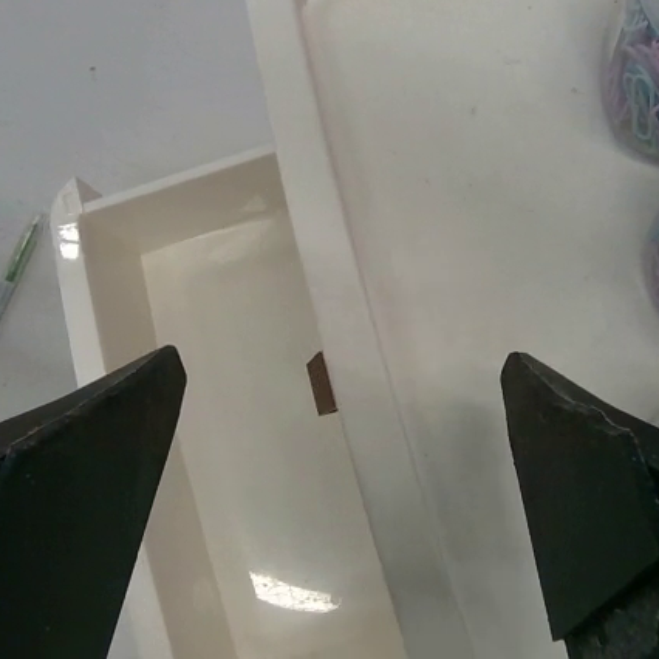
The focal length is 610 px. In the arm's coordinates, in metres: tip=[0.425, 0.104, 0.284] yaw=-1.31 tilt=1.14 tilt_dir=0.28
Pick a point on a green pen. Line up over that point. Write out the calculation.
Green pen: at (23, 248)
Spot straight below the gripper: (345, 371)
Error right in the image ≈ -0.252 m
Error up in the image ≈ 0.119 m
Image right, in the arm's axes = (cos(yaw), sin(yaw)) = (cos(-1.31), sin(-1.31)) = (0.258, -0.966)
Image up, in the arm's axes = (-sin(yaw), cos(yaw)) = (0.966, 0.258)
Move = error right × image right + error up × image up = -0.252 × (0.258, -0.966) + 0.119 × (0.966, 0.258) = (0.050, 0.274) m
New position = tip + move = (0.425, 0.104) + (0.050, 0.274) = (0.475, 0.378) m
Distance to move = √(0.050² + 0.274²) = 0.279 m
Already lined up (within 0.02 m)? 0.279 ≥ 0.02, so no
